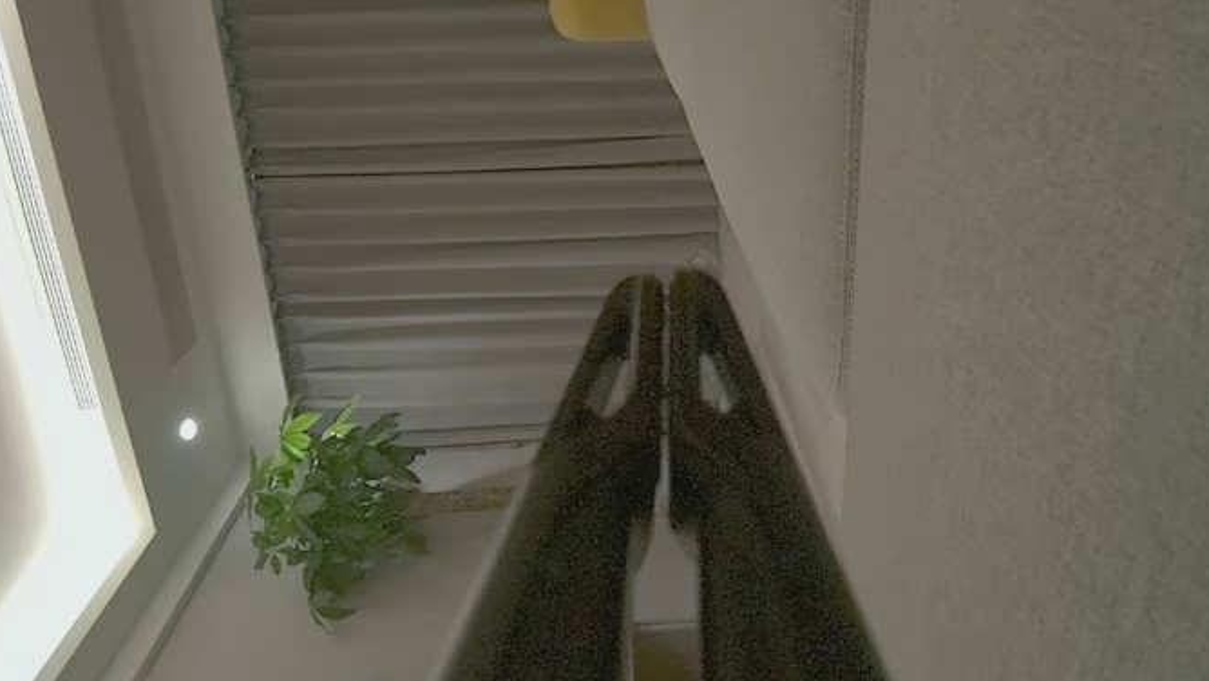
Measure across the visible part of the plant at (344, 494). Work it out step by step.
True size ≈ 70.7 cm
Edge pixels: (258, 568), (401, 445)
Size in pixels = √((401 - 258)² + (568 - 445)²) = 189 px
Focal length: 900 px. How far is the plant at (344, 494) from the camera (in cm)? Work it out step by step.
Distance = focal length × true size / size in pixels = 900 × 70.7 / 189 = 336.7 cm
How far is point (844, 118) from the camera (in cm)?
60.4
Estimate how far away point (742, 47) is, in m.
0.80
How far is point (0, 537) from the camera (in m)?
2.78
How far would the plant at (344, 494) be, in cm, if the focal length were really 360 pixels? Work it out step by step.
Distance = focal length × true size / size in pixels = 360 × 70.7 / 189 = 134.7 cm
